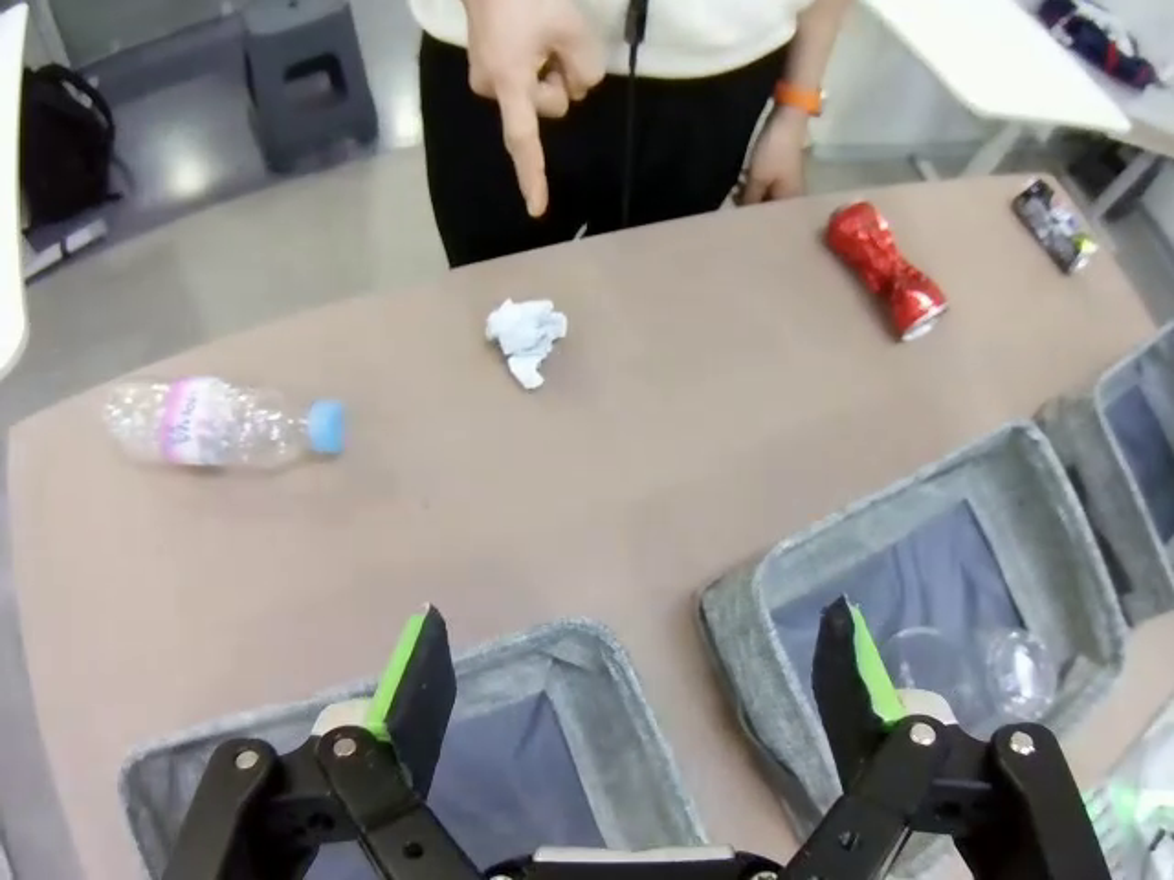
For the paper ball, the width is 0.049 m.
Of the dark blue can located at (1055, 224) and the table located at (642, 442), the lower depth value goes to the table.
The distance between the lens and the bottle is 0.366 m.
